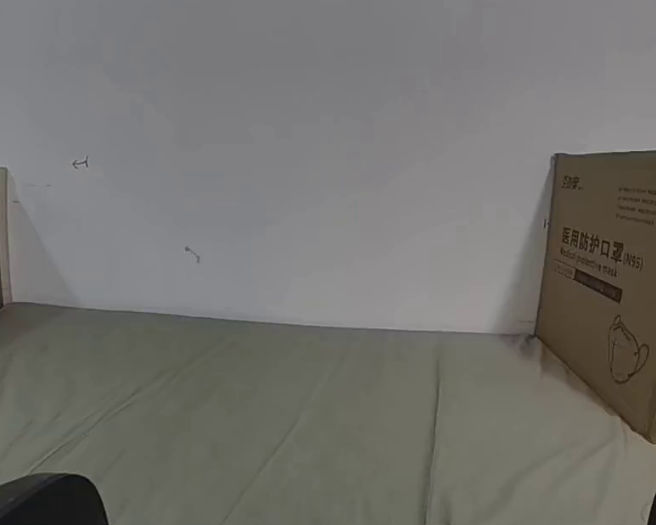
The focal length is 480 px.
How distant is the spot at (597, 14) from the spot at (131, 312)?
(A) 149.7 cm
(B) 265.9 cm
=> A
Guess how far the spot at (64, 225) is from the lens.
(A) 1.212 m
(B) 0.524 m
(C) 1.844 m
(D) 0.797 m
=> A
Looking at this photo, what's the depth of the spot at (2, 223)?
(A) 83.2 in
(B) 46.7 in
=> B
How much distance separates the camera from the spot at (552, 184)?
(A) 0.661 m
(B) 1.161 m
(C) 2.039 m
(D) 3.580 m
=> B
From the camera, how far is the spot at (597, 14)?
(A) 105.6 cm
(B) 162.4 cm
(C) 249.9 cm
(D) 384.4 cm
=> A
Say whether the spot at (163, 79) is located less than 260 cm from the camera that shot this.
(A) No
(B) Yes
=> B
